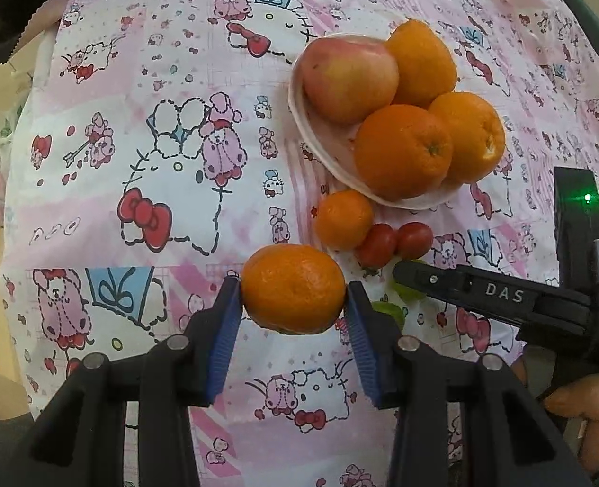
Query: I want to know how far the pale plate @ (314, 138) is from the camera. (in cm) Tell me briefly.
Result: Relative to the camera, the pale plate @ (314, 138) sits at a depth of 22.2 cm.
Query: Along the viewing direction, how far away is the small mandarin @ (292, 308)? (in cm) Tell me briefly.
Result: The small mandarin @ (292, 308) sits 11.1 cm from the camera.
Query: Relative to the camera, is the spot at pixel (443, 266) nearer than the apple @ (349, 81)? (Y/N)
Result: N
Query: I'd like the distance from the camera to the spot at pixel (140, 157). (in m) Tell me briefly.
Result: The spot at pixel (140, 157) lies at roughly 0.198 m from the camera.
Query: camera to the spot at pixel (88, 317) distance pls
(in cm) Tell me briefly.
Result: The z-distance from the camera to the spot at pixel (88, 317) is 16.5 cm.
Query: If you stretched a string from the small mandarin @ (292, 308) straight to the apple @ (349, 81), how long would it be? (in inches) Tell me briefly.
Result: The small mandarin @ (292, 308) and the apple @ (349, 81) are 6.5 in apart.
